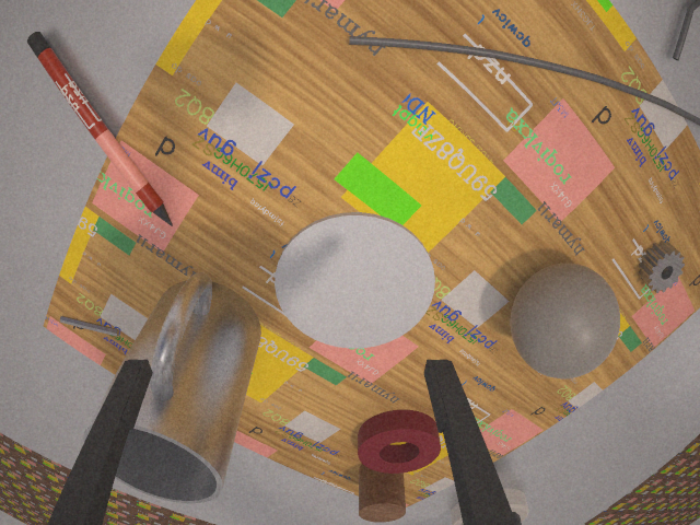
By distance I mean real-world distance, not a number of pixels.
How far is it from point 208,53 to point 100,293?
0.179 meters

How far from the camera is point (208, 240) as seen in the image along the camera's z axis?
0.764ft

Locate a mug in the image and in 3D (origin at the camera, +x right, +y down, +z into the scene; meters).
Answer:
(194, 394), at (-0.072, 0.061, 0.179)

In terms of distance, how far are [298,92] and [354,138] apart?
36 mm

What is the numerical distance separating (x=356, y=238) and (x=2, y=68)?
0.244 metres

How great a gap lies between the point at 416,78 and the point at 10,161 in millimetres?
255

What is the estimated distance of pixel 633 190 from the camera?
8.38 inches

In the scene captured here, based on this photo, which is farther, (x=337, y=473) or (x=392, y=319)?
(x=337, y=473)

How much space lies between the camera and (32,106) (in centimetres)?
18.8

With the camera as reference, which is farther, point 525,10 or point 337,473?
point 337,473

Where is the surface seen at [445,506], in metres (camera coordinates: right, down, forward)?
(0.110, 0.272, 0.407)

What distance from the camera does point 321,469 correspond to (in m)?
0.356

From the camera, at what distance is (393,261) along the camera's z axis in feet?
0.771

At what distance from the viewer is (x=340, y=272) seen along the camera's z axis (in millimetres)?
239

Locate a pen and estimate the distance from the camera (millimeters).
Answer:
(96, 126), 187 millimeters

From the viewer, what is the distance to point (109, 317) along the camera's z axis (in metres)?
0.265

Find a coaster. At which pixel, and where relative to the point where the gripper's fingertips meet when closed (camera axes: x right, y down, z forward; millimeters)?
[354, 280], offset (22, -22, 121)

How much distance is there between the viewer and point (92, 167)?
0.211 metres

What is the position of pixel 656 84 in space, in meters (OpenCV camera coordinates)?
(0.176, -0.100, 0.179)

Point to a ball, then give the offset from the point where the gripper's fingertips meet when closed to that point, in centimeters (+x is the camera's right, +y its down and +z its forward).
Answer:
[564,321], offset (12.8, -0.3, 7.1)

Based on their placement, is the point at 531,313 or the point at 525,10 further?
the point at 531,313

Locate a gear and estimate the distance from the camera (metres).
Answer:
(660, 261), 0.221 metres
